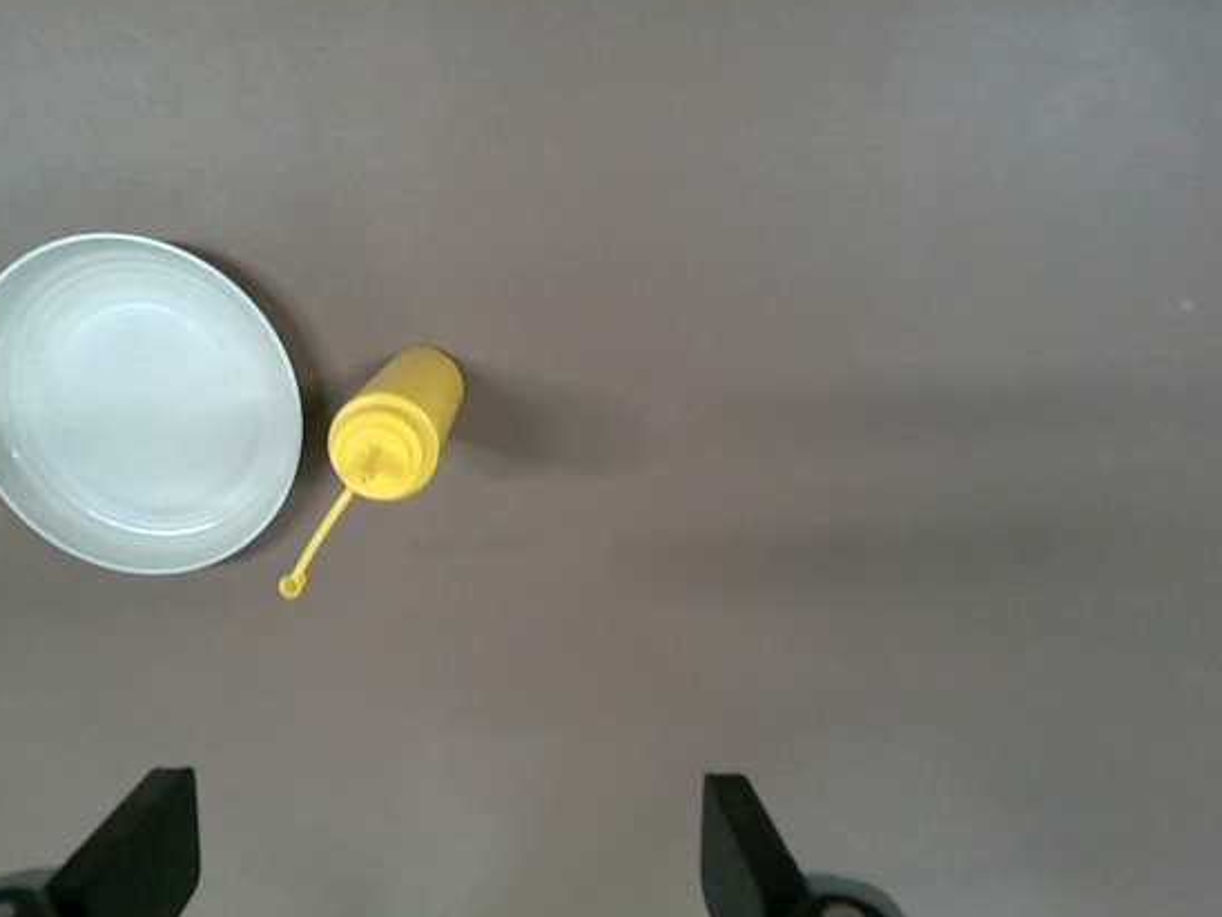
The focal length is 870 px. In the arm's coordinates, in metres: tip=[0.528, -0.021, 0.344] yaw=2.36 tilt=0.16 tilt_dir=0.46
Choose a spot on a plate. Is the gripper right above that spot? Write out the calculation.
Plate: at (130, 396)
Spot straight below the gripper: (520, 419)
Error right in the image ≈ -0.229 m
Error up in the image ≈ 0.015 m
Image right, in the arm's axes = (cos(yaw), sin(yaw)) = (cos(2.36), sin(2.36)) = (-0.710, 0.704)
Image up, in the arm's axes = (-sin(yaw), cos(yaw)) = (-0.704, -0.710)
Move = error right * image right + error up * image up = -0.229 * (-0.710, 0.704) + 0.015 * (-0.704, -0.710) = (0.152, -0.172) m
Target = tip + move = (0.528, -0.021) + (0.152, -0.172) = (0.680, -0.193) m
Length of the move = sqrt(0.152^2 + (-0.172)^2) = 0.230 m
Lined up (within 0.02 m)? 0.230 >= 0.02, so no
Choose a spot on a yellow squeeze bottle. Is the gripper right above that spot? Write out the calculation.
Yellow squeeze bottle: at (391, 429)
Spot straight below the gripper: (520, 419)
Error right in the image ≈ -0.048 m
Error up in the image ≈ 0.026 m
Image right, in the arm's axes = (cos(yaw), sin(yaw)) = (cos(2.36), sin(2.36)) = (-0.710, 0.704)
Image up, in the arm's axes = (-sin(yaw), cos(yaw)) = (-0.704, -0.710)
Move = error right * image right + error up * image up = -0.048 * (-0.710, 0.704) + 0.026 * (-0.704, -0.710) = (0.016, -0.052) m
Target = tip + move = (0.528, -0.021) + (0.016, -0.052) = (0.544, -0.073) m
Length of the move = sqrt(0.016^2 + (-0.052)^2) = 0.054 m
Lined up (within 0.02 m)? 0.054 >= 0.02, so no
